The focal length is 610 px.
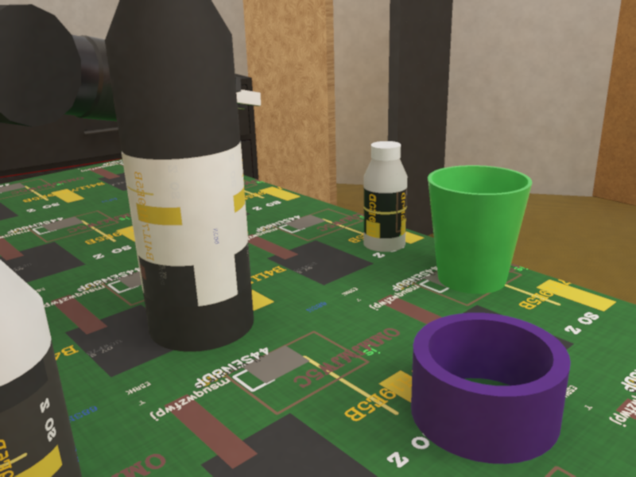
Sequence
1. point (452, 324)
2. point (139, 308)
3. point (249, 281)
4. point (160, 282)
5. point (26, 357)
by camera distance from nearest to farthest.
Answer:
1. point (26, 357)
2. point (452, 324)
3. point (160, 282)
4. point (249, 281)
5. point (139, 308)

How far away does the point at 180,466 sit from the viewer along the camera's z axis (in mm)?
366

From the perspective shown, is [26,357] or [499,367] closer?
[26,357]

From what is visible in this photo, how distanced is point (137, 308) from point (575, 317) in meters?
0.379

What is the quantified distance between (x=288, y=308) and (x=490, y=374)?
187 mm

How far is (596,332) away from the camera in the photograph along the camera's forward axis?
49.1 centimetres

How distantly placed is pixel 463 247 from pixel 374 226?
12.9 centimetres

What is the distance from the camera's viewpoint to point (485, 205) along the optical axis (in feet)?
1.684

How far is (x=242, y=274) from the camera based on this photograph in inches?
19.14

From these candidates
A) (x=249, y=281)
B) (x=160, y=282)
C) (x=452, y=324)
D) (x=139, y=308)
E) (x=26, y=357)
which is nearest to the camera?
(x=26, y=357)

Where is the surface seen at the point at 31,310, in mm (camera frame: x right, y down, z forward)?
(-125, 31, 268)

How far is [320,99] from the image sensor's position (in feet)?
8.713

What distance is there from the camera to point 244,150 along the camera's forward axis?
1.782 metres

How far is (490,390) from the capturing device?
13.68 inches

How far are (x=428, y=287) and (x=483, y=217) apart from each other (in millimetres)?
91

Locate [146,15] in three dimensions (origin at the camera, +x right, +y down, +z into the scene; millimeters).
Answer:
(-111, -144, 396)

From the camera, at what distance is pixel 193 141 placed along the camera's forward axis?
1.386 feet

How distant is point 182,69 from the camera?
403mm

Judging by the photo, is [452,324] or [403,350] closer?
[452,324]

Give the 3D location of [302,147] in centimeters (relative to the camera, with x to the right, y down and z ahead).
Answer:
(-7.2, -42.1, 283.8)

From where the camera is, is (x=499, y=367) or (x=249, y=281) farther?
(x=249, y=281)

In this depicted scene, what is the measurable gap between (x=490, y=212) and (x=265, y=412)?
0.251 m

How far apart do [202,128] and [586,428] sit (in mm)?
318
